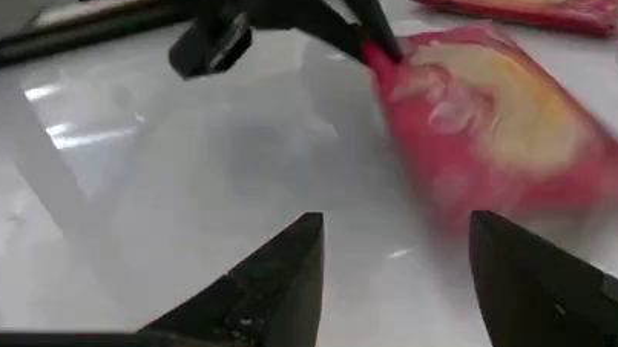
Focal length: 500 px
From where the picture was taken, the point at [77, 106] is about 39.6 centimetres away.
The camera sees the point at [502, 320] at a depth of 8.7 centimetres.
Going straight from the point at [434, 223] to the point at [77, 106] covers 30.4 centimetres.
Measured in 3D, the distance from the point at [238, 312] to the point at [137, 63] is 41.2 centimetres.
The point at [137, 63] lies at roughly 43.6 centimetres from the camera.
